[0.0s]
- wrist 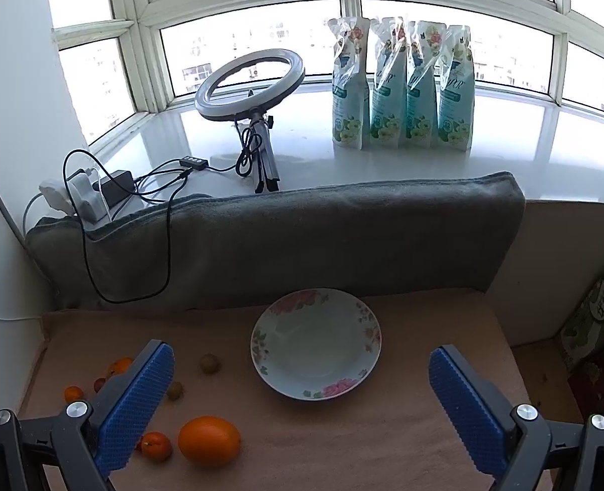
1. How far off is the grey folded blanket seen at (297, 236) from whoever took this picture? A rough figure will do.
38 centimeters
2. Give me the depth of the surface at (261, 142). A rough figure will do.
43 centimeters
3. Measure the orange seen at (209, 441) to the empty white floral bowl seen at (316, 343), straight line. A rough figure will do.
20 centimeters
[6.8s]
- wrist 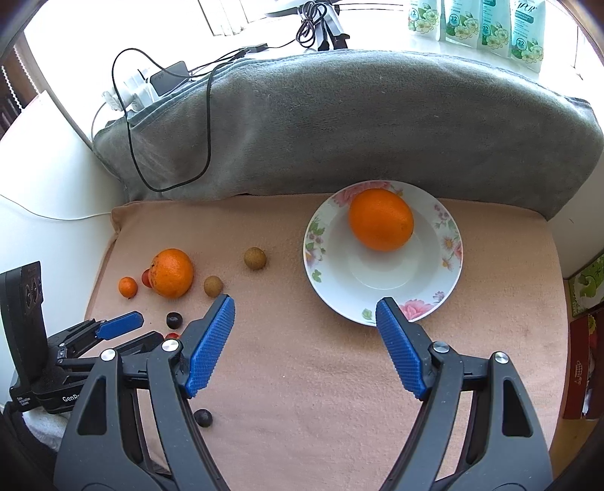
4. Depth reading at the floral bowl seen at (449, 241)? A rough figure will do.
22 centimeters
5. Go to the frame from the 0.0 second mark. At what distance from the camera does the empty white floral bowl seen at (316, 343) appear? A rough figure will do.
42 centimeters
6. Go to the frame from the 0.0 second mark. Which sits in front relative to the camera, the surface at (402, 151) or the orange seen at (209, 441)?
The orange seen at (209, 441)
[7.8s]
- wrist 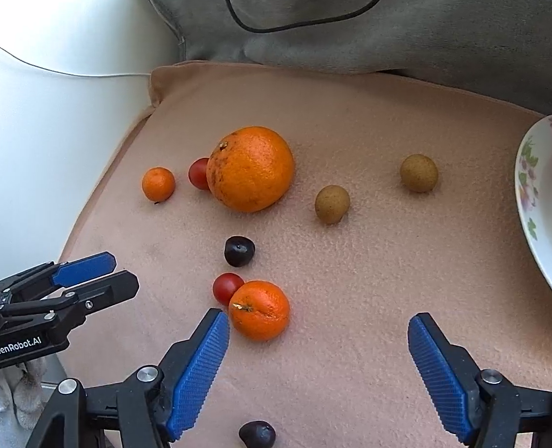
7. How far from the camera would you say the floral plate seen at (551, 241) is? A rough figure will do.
13 centimeters
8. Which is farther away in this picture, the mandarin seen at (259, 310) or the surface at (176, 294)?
The surface at (176, 294)
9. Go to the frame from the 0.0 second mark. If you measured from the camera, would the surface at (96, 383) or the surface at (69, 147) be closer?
The surface at (96, 383)
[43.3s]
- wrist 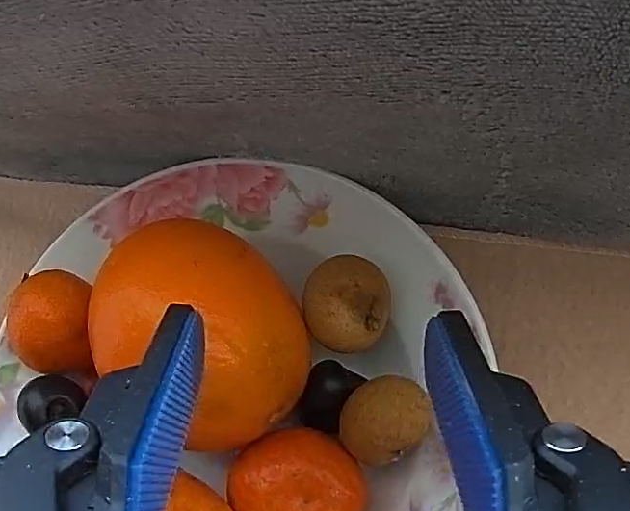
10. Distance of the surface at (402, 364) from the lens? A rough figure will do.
18 centimeters
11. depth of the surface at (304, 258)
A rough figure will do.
20 centimeters
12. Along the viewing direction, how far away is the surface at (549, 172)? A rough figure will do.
15 centimeters
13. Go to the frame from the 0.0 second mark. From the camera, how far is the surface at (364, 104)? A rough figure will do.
44 centimeters
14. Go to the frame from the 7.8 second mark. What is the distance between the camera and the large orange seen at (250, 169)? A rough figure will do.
21 centimeters
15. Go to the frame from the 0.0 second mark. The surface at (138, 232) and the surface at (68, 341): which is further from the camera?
The surface at (68, 341)
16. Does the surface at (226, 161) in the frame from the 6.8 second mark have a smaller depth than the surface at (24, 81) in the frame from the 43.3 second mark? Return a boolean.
False
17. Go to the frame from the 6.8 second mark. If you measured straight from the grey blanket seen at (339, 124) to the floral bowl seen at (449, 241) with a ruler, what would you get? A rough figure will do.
17 centimeters
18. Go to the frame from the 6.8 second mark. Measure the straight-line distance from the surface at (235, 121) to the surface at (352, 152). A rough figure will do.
13 centimeters
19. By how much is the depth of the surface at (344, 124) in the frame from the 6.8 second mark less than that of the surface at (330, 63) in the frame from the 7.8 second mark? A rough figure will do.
6 centimeters
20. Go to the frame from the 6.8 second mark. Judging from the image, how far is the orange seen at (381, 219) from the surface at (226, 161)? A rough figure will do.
20 centimeters
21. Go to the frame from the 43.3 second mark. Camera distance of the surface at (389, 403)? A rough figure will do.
16 centimeters
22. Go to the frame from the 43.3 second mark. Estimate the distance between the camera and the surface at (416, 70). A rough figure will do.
12 centimeters
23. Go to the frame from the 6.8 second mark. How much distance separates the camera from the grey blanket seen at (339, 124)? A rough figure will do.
20 centimeters
